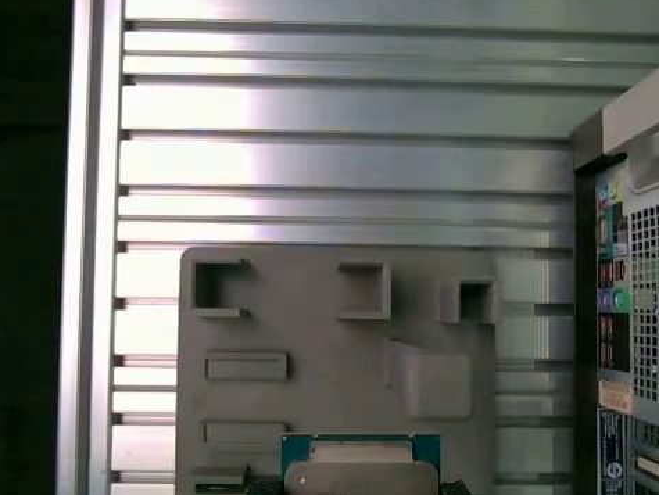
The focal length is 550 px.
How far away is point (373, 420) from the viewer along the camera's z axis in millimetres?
369

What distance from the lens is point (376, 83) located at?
15.90 inches

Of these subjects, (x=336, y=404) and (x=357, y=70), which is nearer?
(x=336, y=404)

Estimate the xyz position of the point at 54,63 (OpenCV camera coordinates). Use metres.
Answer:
(-0.611, -0.409, 1.242)

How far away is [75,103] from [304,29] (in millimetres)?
172

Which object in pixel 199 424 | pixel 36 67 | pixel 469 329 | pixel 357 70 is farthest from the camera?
pixel 36 67

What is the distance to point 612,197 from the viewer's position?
359mm

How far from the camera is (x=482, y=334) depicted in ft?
1.247

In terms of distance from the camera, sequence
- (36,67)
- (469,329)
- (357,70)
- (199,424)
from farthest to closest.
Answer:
1. (36,67)
2. (357,70)
3. (469,329)
4. (199,424)

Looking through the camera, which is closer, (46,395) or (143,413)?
(143,413)

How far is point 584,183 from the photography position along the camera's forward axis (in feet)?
1.246

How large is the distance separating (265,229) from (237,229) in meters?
0.019

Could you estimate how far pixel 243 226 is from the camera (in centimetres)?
39.0

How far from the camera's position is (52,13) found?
125.6 cm

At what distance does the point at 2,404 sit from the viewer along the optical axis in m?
1.165

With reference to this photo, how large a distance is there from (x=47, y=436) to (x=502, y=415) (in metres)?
1.110

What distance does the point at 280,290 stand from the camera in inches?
14.91

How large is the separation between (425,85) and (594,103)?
124 mm

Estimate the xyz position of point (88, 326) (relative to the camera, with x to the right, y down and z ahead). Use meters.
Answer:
(-0.169, 0.055, 0.381)

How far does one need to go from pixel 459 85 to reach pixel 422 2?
0.220 feet

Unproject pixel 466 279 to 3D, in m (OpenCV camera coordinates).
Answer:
(0.086, 0.020, 0.343)

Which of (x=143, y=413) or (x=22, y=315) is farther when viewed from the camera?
(x=22, y=315)

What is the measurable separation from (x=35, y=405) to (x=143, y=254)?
99.2 centimetres
